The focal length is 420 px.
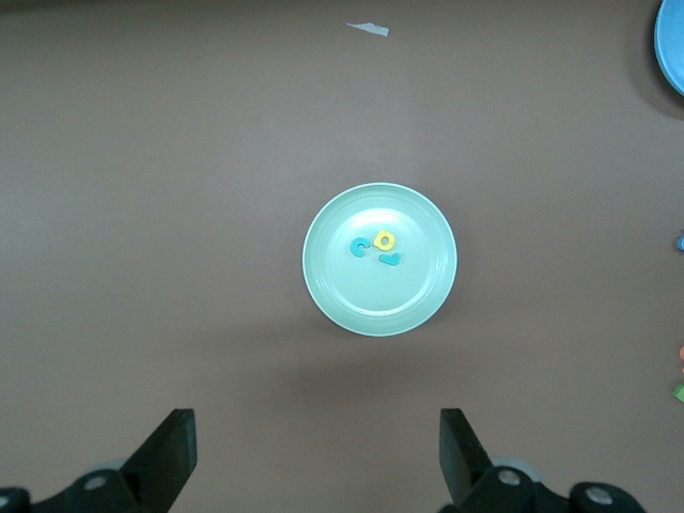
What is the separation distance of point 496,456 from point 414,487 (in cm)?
12.4

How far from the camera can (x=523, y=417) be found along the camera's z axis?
1.884ft

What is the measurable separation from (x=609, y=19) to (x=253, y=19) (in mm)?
464

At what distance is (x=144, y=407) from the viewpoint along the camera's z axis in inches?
22.52

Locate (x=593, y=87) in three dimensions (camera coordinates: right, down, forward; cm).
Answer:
(32.8, -23.0, 54.2)

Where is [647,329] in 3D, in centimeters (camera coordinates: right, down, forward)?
(41.6, 9.5, 56.6)

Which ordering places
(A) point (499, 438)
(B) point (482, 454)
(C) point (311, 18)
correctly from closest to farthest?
(B) point (482, 454) → (C) point (311, 18) → (A) point (499, 438)

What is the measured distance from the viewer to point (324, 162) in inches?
21.61

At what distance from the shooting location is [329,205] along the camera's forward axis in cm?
53.0

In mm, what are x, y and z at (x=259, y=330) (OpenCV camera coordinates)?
(-117, 95, 564)

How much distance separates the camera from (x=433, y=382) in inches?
22.44

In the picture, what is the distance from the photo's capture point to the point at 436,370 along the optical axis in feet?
1.866

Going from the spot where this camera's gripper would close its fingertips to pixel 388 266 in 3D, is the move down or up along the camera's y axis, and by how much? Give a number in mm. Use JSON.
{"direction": "up", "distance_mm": 55}

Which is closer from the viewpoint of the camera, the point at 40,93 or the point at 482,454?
the point at 482,454

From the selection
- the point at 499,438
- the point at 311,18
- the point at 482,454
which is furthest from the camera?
the point at 499,438

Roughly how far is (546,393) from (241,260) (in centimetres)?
46.0

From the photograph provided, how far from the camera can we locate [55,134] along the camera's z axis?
0.545m

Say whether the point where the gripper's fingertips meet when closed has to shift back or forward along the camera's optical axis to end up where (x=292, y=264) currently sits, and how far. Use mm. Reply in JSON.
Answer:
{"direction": "forward", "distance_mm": 394}

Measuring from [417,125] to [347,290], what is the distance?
23.6 centimetres

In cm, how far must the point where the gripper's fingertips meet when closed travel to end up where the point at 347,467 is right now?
47.3

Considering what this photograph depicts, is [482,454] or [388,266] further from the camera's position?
[388,266]

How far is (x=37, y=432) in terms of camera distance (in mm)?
575

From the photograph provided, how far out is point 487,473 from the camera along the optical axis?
0.109 meters

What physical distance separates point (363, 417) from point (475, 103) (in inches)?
17.73

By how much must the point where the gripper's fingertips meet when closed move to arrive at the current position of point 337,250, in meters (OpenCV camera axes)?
(0.000, -0.076, 0.386)

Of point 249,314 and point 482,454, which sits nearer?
point 482,454

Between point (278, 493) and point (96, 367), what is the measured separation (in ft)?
1.013
